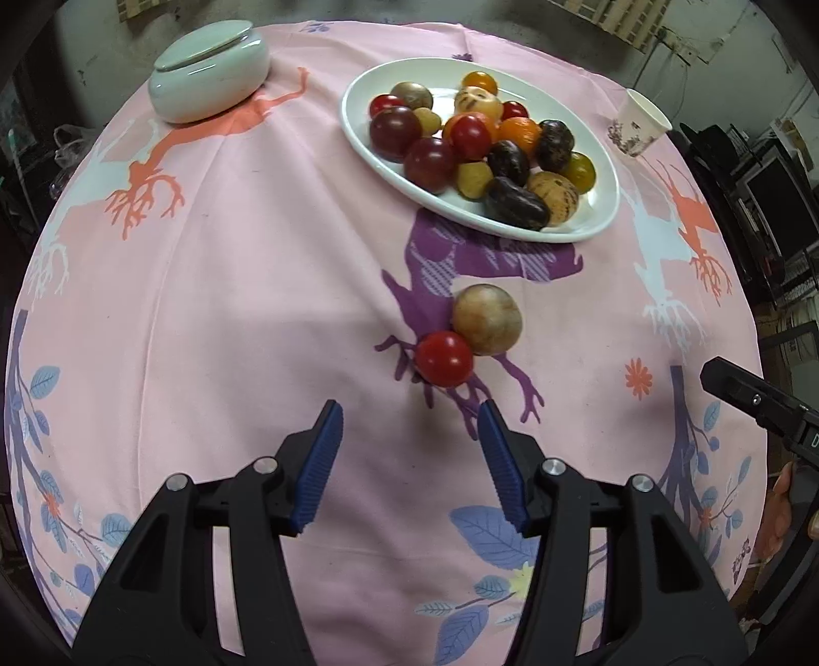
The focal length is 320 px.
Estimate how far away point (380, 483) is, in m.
0.154
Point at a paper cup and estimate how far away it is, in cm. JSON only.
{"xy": [641, 123], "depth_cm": 23.6}
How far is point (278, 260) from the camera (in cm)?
18.1
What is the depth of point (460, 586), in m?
0.138
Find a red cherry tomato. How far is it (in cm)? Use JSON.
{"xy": [442, 354], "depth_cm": 15.6}
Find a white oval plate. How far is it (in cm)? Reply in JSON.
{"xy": [442, 75], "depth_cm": 25.7}
